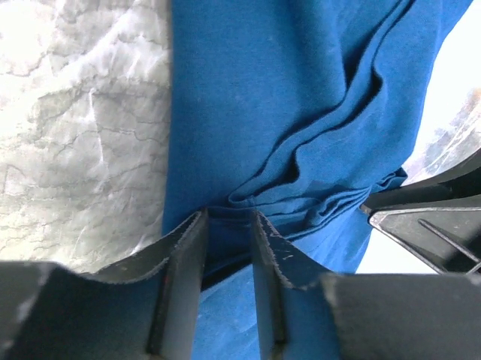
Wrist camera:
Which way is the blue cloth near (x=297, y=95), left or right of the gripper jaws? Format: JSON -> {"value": "right"}
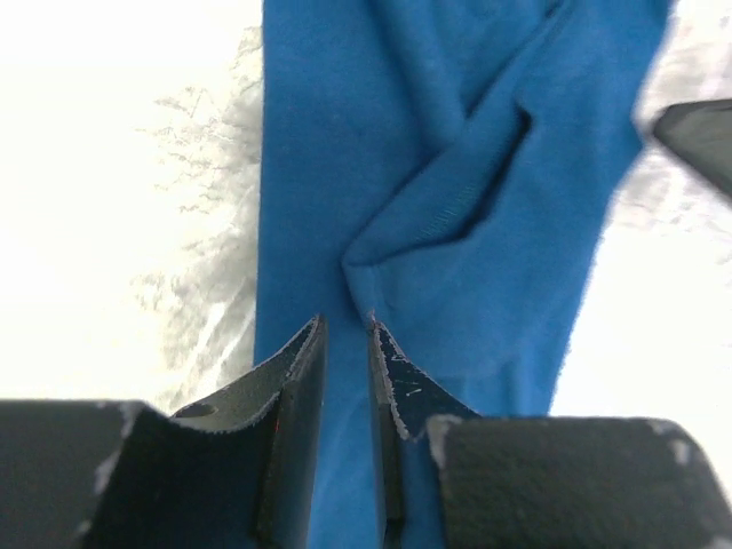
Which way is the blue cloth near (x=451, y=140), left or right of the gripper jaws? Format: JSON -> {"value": "right"}
